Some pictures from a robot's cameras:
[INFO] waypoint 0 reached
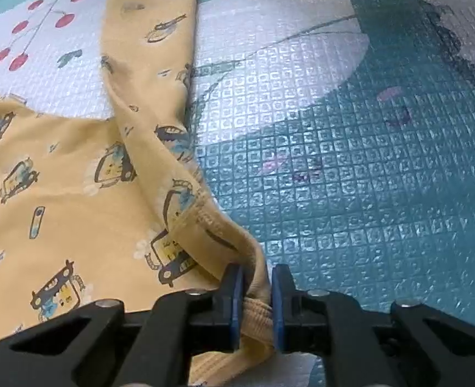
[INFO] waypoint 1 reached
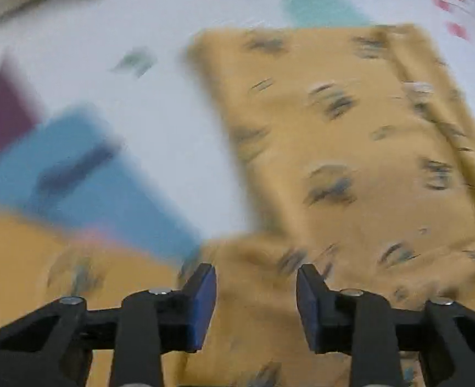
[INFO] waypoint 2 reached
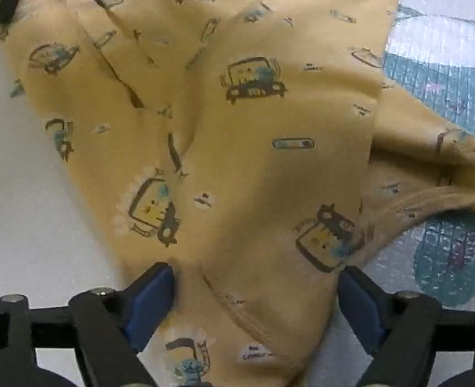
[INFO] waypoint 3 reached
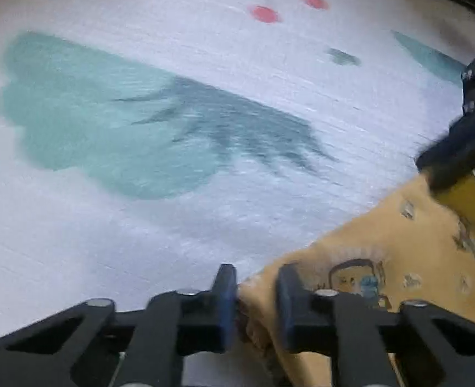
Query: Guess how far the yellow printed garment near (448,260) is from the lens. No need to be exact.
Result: approx. 19 centimeters
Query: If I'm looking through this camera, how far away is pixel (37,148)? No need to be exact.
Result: approx. 19 centimeters
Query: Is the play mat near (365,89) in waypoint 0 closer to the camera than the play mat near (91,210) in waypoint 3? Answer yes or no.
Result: no
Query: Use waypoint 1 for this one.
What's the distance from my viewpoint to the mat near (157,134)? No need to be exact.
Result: approx. 26 centimeters
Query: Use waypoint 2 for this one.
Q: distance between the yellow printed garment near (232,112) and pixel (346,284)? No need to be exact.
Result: approx. 11 centimeters
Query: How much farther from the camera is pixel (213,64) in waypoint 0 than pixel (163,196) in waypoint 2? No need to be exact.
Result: 8 centimeters
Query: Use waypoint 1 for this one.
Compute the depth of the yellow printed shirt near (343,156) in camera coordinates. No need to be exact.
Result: approx. 27 centimeters
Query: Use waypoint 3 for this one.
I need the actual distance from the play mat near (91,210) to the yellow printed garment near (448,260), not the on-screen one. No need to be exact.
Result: approx. 18 centimeters
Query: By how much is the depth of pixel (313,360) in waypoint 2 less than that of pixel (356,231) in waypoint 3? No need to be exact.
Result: 4 centimeters
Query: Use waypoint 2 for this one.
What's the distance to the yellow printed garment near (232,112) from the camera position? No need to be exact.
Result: approx. 20 centimeters
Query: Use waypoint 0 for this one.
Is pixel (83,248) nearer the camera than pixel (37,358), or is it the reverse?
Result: pixel (37,358)
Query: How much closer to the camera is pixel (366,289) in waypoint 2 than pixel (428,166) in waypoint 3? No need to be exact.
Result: 11 centimeters
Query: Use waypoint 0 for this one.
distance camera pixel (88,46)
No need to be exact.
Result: approx. 31 centimeters
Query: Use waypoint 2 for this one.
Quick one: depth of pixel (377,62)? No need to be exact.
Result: approx. 23 centimeters
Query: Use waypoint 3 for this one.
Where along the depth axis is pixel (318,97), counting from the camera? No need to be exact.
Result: approx. 26 centimeters
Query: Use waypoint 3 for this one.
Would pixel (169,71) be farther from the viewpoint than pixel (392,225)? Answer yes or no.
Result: yes
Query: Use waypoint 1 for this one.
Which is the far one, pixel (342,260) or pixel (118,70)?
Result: pixel (118,70)
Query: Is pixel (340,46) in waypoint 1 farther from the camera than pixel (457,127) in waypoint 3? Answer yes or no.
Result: yes
